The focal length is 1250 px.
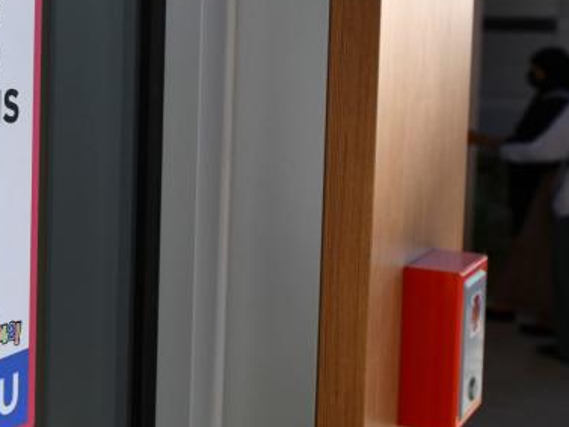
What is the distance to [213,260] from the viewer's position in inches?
63.7

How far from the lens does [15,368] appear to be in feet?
4.77

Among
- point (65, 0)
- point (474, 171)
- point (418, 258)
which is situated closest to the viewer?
point (65, 0)

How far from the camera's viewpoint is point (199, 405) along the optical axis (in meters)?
1.65

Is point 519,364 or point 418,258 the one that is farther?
point 519,364

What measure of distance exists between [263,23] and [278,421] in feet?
1.68

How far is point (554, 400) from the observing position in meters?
6.47

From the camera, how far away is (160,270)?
1.63m

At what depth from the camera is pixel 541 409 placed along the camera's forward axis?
632cm

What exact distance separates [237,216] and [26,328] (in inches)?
12.5

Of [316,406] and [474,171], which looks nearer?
[316,406]

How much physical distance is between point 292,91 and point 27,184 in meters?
0.36

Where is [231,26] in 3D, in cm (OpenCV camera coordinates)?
(-7, -24, 158)

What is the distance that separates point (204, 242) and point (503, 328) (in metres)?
6.37

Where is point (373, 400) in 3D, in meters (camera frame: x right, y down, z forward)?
(0.11, 0.24, 1.60)

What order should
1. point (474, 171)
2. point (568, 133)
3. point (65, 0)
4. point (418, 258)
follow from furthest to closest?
point (474, 171), point (568, 133), point (418, 258), point (65, 0)

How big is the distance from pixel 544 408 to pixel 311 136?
506 centimetres

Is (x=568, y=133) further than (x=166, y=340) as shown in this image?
Yes

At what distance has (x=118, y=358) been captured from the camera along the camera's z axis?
164 centimetres

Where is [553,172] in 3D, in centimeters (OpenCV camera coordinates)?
(149, -23, 710)

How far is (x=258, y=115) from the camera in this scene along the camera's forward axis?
1.58 meters

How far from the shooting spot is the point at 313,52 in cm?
154

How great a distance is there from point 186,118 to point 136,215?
15cm
